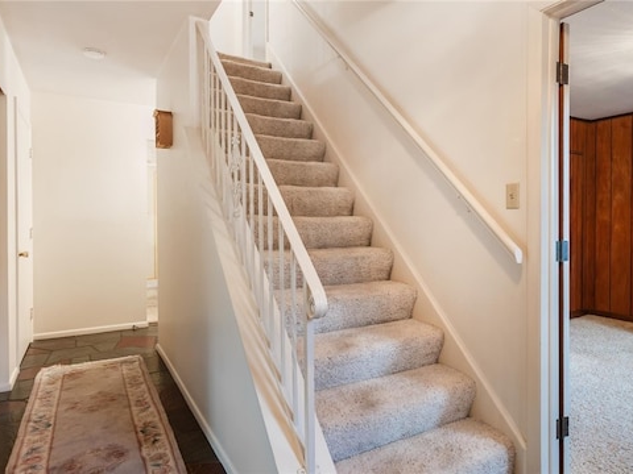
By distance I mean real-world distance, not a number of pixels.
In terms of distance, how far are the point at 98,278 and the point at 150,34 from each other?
2.68 m

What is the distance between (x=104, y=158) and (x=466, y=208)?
3.96m

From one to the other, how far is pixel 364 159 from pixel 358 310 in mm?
1141

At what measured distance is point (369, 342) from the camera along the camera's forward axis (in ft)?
6.51

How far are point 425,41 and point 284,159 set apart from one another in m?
1.32

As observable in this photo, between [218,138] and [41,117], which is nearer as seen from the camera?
[218,138]

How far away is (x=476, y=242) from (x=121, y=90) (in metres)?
3.73

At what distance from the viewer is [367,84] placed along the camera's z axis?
105 inches

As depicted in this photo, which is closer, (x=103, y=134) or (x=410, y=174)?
(x=410, y=174)

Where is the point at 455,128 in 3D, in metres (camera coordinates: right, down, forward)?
(0.71, -0.55, 2.07)

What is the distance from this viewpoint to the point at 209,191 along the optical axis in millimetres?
2329

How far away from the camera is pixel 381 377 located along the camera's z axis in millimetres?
1981

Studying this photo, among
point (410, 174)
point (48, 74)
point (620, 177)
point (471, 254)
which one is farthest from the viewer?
point (620, 177)

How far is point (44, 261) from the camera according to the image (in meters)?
4.37

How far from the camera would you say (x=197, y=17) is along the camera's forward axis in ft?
9.04

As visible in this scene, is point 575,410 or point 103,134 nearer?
point 575,410

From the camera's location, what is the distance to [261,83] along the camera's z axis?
377 cm

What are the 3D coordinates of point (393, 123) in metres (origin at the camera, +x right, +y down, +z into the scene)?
(0.48, -0.70, 2.54)

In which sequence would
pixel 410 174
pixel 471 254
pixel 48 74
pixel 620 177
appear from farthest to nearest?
pixel 620 177
pixel 48 74
pixel 410 174
pixel 471 254

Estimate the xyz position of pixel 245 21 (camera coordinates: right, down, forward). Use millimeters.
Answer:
(-838, -2605, 5151)

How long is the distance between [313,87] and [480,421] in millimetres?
2821

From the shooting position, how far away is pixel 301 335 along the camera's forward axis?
201 centimetres

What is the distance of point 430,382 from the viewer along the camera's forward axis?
1910 mm
